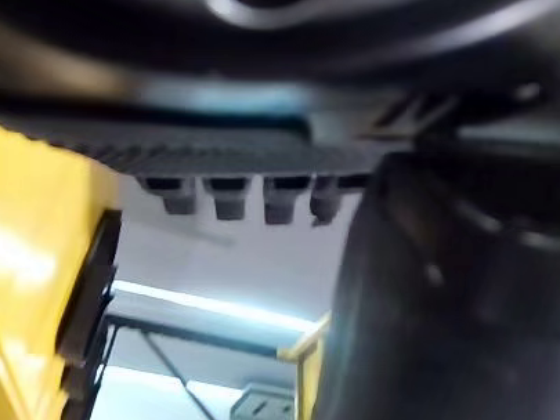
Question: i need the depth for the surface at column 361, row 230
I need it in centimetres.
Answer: 6 centimetres

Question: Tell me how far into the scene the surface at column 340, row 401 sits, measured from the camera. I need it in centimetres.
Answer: 6 centimetres

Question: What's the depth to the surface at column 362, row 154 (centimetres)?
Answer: 6 centimetres

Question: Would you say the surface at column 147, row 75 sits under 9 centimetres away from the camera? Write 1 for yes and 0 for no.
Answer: 1

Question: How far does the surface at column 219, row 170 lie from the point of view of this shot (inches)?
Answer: 3 inches

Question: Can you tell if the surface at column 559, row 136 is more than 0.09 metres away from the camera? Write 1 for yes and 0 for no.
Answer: 0

